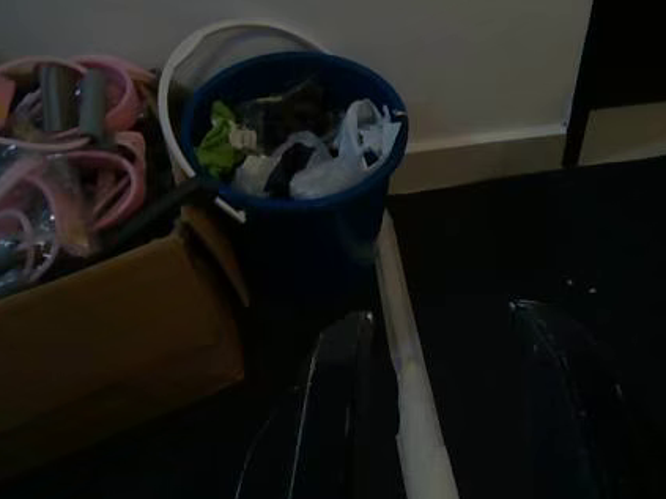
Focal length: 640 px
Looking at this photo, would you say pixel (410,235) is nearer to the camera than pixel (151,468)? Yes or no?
no
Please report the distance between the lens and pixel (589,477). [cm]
approx. 7cm
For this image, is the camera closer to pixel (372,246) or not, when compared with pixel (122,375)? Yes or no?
no
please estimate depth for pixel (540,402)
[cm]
approx. 9cm
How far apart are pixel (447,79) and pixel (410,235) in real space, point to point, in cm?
approx. 27cm
